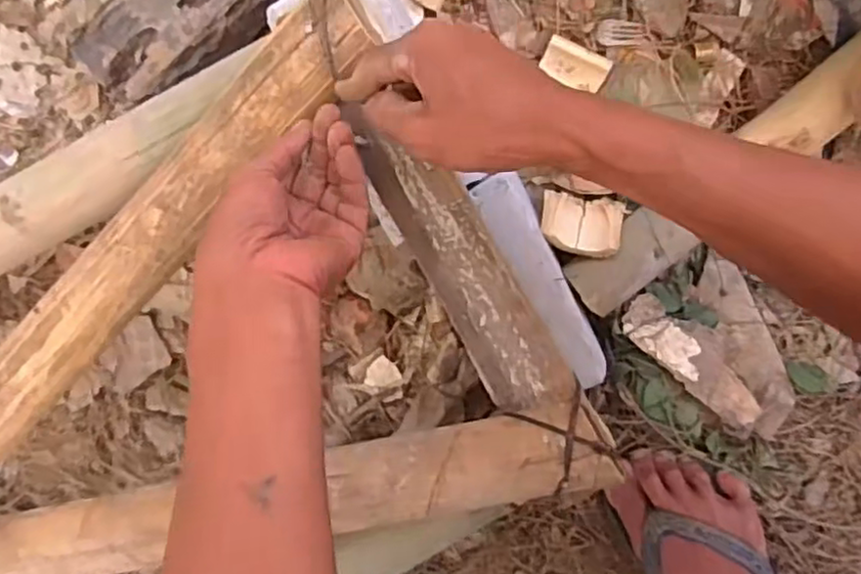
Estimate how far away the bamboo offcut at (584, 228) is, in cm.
56.6
